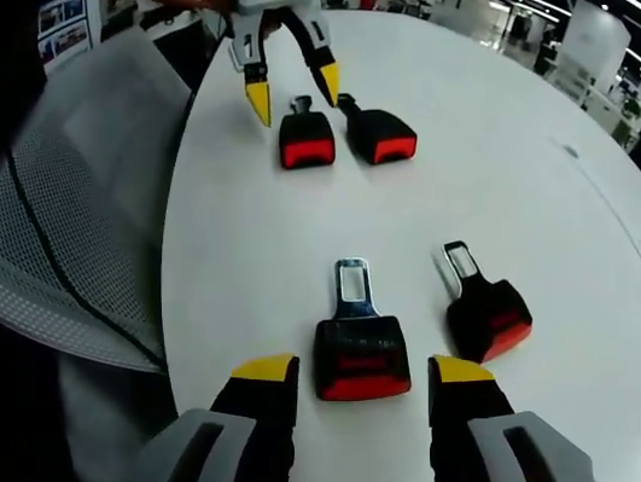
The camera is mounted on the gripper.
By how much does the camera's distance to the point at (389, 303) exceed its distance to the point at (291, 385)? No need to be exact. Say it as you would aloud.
Three inches.
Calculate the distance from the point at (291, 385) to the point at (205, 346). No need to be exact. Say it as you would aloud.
Four inches.
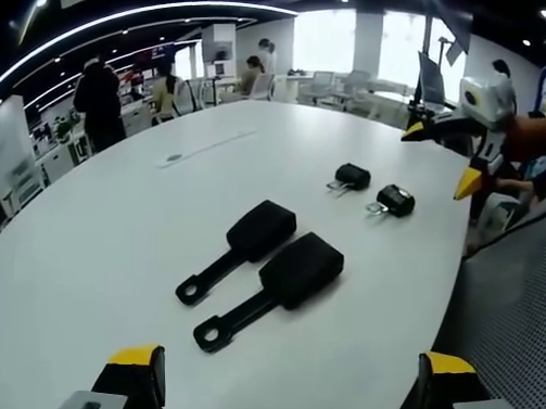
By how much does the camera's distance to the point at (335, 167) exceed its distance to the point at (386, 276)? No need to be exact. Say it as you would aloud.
Eight inches.
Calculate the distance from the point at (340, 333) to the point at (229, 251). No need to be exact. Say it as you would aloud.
Six inches.
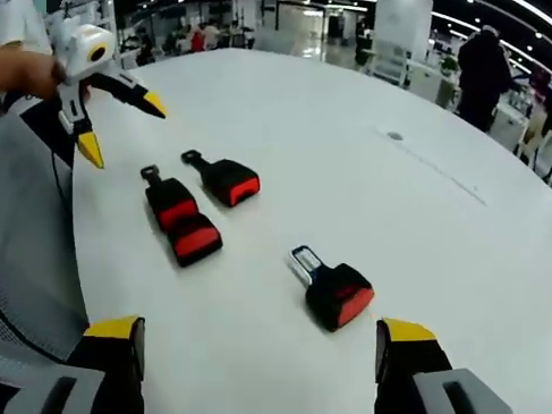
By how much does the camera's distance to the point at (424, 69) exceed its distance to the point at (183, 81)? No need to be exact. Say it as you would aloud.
Fifty-three inches.
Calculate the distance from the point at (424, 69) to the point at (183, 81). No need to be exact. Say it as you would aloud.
One hundred ten inches.
